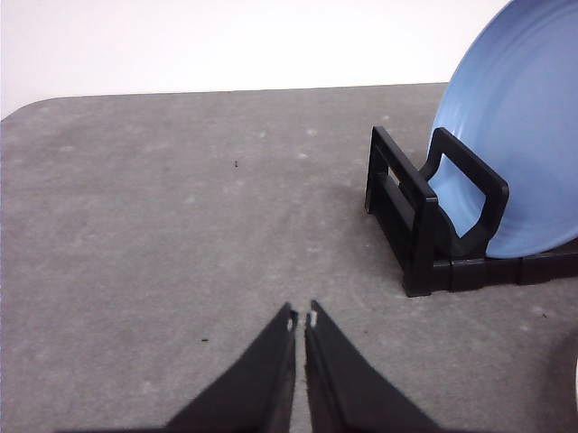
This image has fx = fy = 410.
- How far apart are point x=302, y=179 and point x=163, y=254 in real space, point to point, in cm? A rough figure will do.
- Roughly 17 centimetres
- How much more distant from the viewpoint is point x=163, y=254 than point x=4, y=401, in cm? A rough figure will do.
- Roughly 11 centimetres
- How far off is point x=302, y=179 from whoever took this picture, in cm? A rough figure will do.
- Roughly 44 centimetres
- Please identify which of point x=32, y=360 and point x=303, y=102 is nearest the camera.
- Point x=32, y=360
